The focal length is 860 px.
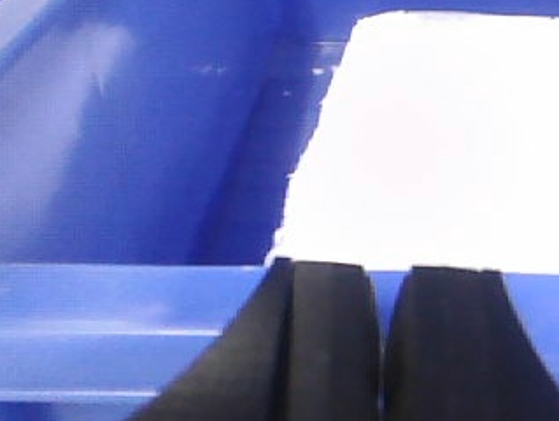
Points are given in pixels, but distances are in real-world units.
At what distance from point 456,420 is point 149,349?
0.218 feet

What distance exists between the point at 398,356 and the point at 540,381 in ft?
0.051

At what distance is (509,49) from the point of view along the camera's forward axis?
421mm

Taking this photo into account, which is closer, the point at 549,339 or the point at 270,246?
the point at 549,339

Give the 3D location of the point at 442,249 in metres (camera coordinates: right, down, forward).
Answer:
(0.054, 0.013, 0.288)

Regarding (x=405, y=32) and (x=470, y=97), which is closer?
(x=470, y=97)

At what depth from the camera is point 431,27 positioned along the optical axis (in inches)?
17.45

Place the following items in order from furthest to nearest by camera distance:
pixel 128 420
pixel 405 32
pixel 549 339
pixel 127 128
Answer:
pixel 405 32, pixel 127 128, pixel 549 339, pixel 128 420

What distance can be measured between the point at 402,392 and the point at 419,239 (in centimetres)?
20.5

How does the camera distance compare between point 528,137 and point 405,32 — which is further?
point 405,32

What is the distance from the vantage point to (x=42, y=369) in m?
0.145

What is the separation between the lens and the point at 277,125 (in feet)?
1.657

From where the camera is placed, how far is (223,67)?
45.3cm

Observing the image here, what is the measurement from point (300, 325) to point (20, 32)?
0.524ft

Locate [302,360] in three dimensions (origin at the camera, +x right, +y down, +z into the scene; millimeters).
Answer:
(3, 16, 98)

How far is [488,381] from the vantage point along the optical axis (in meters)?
0.091

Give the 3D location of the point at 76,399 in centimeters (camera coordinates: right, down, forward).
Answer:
(-3.3, 3.0, 14.8)

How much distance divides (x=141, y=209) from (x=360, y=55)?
155 mm

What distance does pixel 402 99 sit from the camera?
38.0 cm

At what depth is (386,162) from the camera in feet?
1.092

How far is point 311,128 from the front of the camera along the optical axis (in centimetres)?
50.6

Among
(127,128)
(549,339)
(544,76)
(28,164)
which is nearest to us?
(549,339)

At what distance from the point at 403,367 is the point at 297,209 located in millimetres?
213
